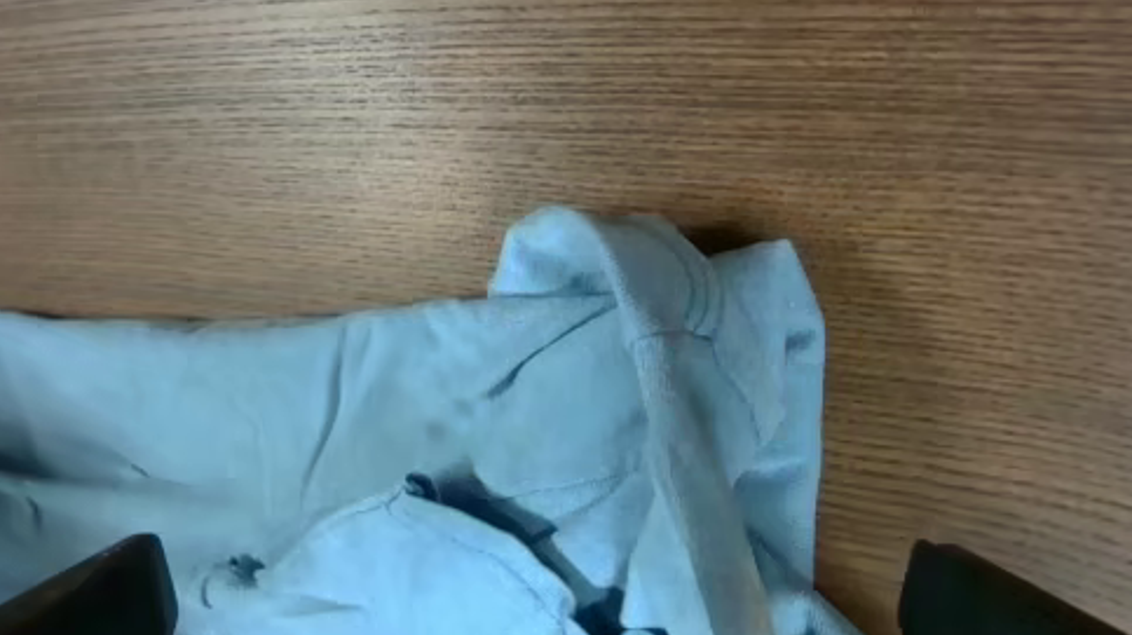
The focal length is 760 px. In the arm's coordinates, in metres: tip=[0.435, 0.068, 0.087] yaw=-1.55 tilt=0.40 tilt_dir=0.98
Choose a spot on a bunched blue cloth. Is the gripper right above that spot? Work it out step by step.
Bunched blue cloth: at (514, 418)
Where the gripper would land: (658, 415)
Offset right in the image ≈ -0.042 m
Offset up in the image ≈ -0.015 m
Image right, in the arm's axes = (cos(yaw), sin(yaw)) = (cos(-1.55), sin(-1.55)) = (0.021, -1.000)
Image up, in the arm's axes = (-sin(yaw), cos(yaw)) = (1.000, 0.021)
Move = offset right · image right + offset up · image up = -0.042 · (0.021, -1.000) + (-0.015) · (1.000, 0.021) = (-0.016, 0.042) m
Target = tip + move = (0.435, 0.068) + (-0.016, 0.042) = (0.419, 0.110) m
Distance to move = √((-0.016)² + 0.042²) = 0.045 m
Lined up (within 0.02 m)? 0.045 ≥ 0.02, so no
